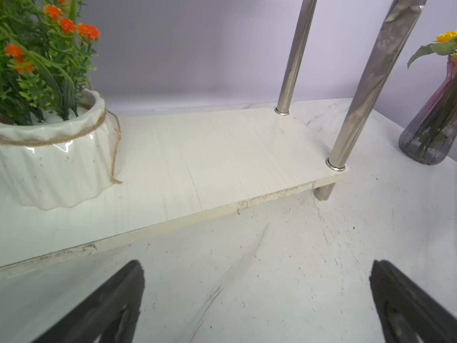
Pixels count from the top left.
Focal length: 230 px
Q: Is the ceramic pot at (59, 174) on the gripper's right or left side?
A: Left.
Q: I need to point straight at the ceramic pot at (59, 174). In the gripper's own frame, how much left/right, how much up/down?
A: Left by 174 mm; down by 22 mm.
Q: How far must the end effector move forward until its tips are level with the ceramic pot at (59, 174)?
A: About 101 mm.
